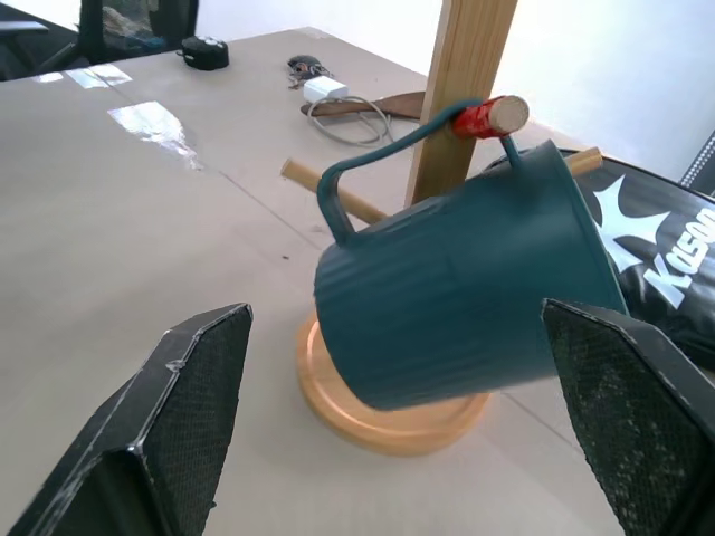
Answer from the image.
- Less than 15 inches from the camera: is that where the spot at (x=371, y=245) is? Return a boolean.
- true
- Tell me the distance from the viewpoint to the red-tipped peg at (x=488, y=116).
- 5.7 inches
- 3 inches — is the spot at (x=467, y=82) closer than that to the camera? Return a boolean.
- false
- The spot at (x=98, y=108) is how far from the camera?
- 19.7 inches
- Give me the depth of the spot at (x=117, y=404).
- 2.5 inches
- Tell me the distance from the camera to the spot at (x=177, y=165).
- 17.1 inches
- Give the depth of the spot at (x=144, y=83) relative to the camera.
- 22.2 inches
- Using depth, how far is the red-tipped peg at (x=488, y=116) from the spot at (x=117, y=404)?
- 5.3 inches
